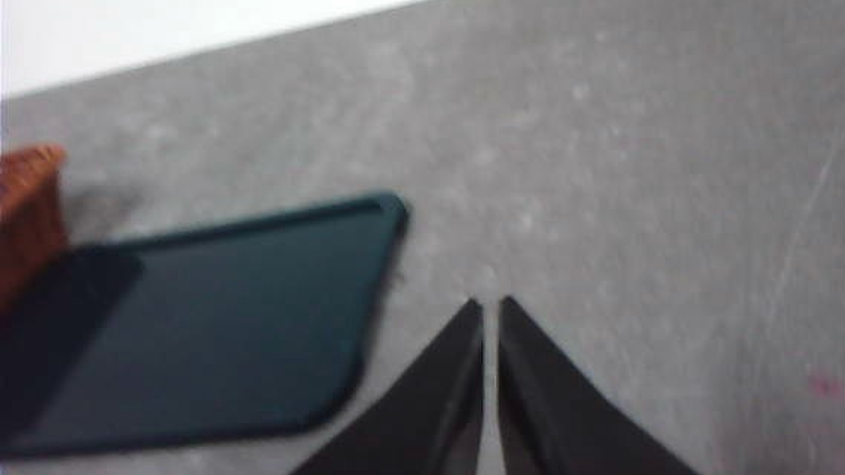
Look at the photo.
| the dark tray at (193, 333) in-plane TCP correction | Left by 16 centimetres / down by 15 centimetres. |
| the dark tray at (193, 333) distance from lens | 37 centimetres. |
